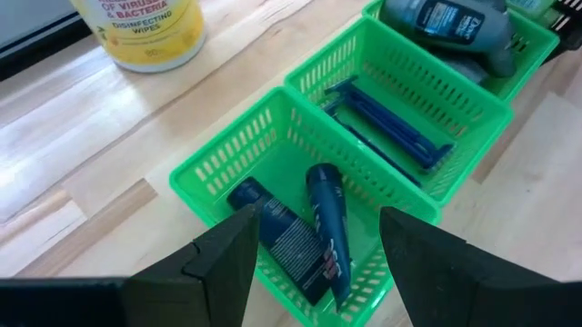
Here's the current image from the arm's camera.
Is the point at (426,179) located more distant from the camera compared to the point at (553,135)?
No

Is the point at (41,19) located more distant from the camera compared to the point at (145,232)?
Yes

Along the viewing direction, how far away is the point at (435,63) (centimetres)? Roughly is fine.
Approximately 25 cm

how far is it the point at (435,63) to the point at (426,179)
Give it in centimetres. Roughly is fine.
Approximately 10 cm

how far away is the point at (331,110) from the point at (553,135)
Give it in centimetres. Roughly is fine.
Approximately 25 cm

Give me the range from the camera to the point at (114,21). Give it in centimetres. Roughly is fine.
Approximately 24 cm

